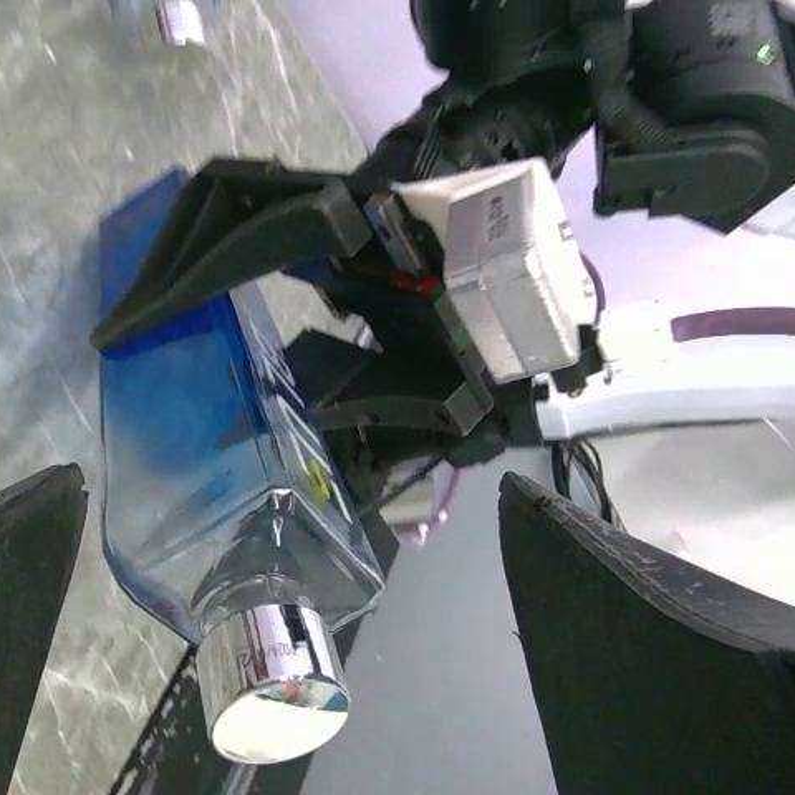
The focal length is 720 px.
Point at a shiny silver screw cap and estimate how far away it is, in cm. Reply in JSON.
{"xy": [275, 696], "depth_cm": 15.2}
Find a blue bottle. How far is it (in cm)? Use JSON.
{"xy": [236, 545], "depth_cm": 17.5}
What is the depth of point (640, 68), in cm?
25.6
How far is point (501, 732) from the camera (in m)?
0.625
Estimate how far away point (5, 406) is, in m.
0.340
